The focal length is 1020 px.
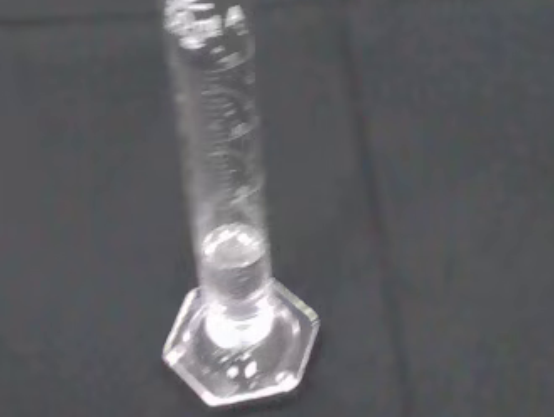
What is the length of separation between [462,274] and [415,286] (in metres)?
0.021

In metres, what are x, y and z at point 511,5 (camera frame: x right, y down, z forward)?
(0.126, -0.110, 0.557)

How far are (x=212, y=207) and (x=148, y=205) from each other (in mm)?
132

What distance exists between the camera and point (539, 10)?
55.3cm

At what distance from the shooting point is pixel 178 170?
1.585ft

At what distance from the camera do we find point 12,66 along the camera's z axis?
53.8cm

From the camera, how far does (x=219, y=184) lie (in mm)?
334

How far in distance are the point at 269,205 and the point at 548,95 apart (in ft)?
0.503

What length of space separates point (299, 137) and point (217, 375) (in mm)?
143

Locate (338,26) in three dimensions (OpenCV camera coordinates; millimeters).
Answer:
(33, -98, 552)

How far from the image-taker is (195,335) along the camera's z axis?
409mm

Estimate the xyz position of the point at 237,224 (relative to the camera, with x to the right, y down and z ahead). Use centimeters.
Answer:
(-1.4, 0.5, 35.0)

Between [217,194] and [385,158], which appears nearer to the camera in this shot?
[217,194]

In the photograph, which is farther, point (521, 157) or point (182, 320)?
point (521, 157)

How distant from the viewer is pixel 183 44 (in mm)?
292

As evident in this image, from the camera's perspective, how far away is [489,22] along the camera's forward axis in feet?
1.798

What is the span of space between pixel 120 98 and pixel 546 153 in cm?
21.1

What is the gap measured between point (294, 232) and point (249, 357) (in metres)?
0.074

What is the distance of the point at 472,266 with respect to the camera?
439 mm

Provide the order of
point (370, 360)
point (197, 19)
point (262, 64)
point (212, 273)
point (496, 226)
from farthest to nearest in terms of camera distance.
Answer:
point (262, 64) → point (496, 226) → point (370, 360) → point (212, 273) → point (197, 19)

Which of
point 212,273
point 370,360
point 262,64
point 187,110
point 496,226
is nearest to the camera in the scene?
point 187,110

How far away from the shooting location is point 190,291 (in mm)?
435

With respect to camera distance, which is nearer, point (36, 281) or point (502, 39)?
point (36, 281)
